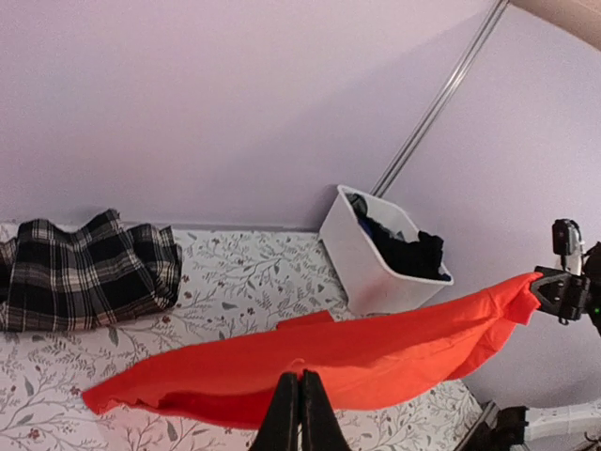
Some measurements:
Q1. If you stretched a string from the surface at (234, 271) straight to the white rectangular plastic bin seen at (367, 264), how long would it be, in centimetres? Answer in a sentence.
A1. As the crow flies, the surface at (234, 271) to the white rectangular plastic bin seen at (367, 264) is 29.3 centimeters.

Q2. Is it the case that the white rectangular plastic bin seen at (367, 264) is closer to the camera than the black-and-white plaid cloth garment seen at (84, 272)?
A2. no

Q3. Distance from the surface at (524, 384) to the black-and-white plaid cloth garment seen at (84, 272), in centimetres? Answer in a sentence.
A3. The Euclidean distance from the black-and-white plaid cloth garment seen at (84, 272) to the surface at (524, 384) measures 102.7 centimeters.

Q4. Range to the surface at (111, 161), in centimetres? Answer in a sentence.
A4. The camera's distance to the surface at (111, 161) comes out to 51.6 centimeters.

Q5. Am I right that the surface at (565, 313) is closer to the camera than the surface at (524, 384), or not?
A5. yes

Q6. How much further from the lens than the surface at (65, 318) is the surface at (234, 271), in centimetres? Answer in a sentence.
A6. With the surface at (65, 318) set to zero depth, the surface at (234, 271) sits at 31.1 centimeters.

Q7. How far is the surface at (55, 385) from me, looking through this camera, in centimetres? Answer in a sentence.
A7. The z-distance from the camera to the surface at (55, 385) is 30.9 centimeters.

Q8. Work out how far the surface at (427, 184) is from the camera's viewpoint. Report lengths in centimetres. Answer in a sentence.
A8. The camera's distance to the surface at (427, 184) comes out to 91.9 centimeters.

